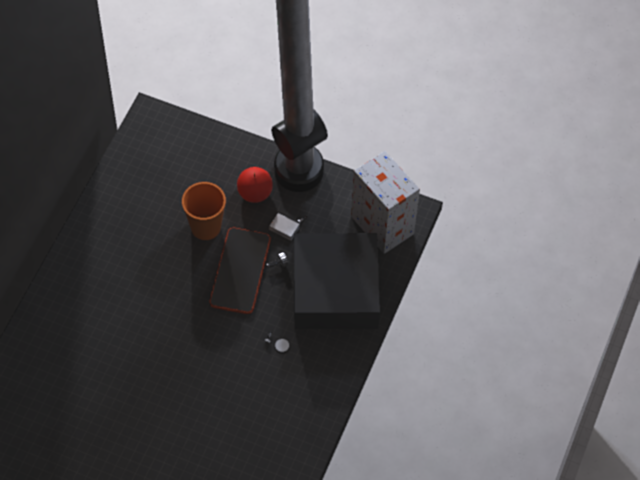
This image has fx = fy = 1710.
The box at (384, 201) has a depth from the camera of 9 feet.
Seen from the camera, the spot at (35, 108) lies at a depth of 9 feet.
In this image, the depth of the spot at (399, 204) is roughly 9 feet.
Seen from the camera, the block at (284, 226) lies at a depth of 10 feet.
